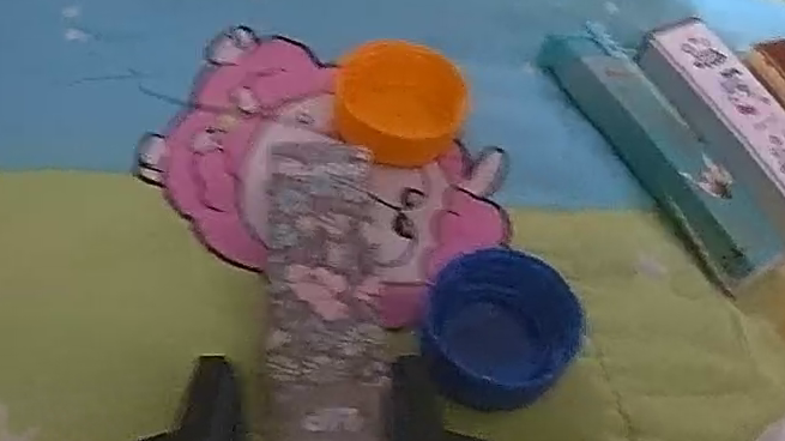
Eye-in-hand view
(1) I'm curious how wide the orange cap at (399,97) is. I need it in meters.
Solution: 0.030 m
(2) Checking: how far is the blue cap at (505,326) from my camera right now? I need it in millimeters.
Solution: 136 mm
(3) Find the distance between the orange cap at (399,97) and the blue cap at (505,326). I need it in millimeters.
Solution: 57 mm
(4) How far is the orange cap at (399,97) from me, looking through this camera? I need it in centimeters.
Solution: 16.4 cm
